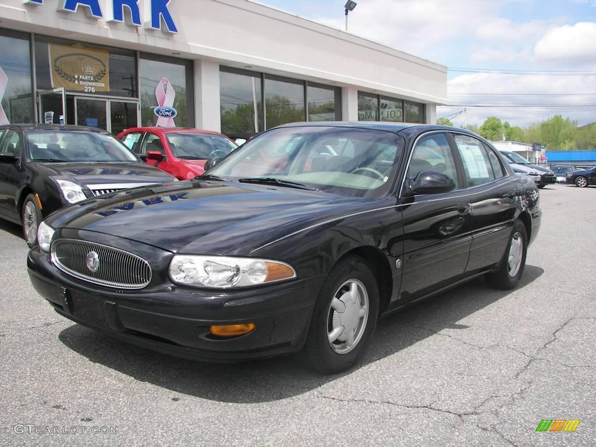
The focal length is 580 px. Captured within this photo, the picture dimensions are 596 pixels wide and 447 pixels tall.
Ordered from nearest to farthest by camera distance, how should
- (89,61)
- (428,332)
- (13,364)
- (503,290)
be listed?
1. (13,364)
2. (428,332)
3. (503,290)
4. (89,61)

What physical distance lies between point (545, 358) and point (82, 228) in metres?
3.01

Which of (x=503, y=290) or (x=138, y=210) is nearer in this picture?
(x=138, y=210)

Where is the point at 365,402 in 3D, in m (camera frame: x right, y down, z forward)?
(0.35, 0.94, 3.03)

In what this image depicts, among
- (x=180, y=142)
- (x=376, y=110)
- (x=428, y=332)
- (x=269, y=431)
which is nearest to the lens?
(x=269, y=431)

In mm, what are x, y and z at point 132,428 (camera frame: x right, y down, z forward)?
(-763, 945, 2658)

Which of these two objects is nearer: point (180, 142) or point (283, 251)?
point (283, 251)

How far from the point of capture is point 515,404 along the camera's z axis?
3078mm

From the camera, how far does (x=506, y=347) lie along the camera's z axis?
3.96m

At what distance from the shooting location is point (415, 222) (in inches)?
153

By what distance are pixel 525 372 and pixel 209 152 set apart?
764 centimetres

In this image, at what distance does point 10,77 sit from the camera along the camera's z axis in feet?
43.8

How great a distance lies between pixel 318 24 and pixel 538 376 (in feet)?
63.9

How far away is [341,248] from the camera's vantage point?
3236 millimetres

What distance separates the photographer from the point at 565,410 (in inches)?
119

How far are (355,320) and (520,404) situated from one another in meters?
0.99

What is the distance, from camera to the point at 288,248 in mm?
2961

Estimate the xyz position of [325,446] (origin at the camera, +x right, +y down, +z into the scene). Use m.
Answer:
(0.12, 1.00, 2.58)

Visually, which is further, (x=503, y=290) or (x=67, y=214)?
(x=503, y=290)

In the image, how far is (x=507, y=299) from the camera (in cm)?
527

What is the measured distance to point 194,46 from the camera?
16406mm

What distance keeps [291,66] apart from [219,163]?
15952mm

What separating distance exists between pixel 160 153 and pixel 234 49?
30.4 feet
